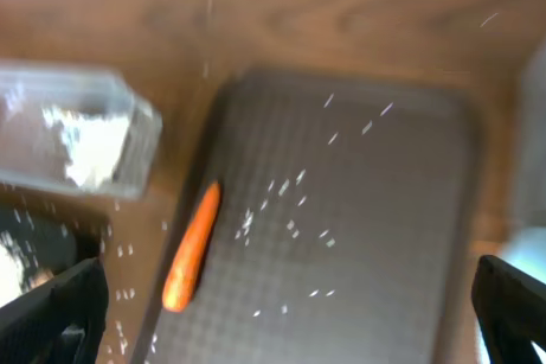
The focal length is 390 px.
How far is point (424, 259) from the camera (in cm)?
35.8
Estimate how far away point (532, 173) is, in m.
0.309
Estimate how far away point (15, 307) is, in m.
0.067
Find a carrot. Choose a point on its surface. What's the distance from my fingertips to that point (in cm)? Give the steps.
Where the fingertips would meet: pixel (289, 289), depth ~ 9.5 cm
Carrot: pixel (184, 270), depth ~ 39.9 cm
Forward = object depth - fingertip depth = 39.9 - 9.5 = 30.4 cm
Right of the fingertips ~ -11.0 cm
Down from the fingertips ~ 9.3 cm
Distance = sqrt(forward**2 + right**2 + down**2) = sqrt(30.4**2 + (-11.0)**2 + 9.3**2) = 33.6 cm
